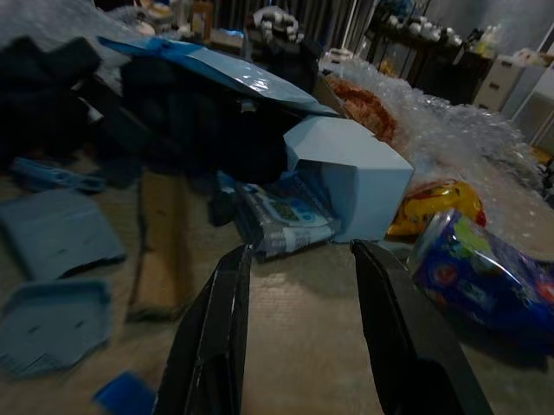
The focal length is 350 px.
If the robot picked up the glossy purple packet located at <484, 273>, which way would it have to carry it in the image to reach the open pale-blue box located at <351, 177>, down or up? up
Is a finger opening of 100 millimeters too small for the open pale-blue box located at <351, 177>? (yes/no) no
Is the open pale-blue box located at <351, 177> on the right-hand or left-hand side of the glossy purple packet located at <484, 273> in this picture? left
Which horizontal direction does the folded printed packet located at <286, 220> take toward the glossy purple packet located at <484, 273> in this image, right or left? right
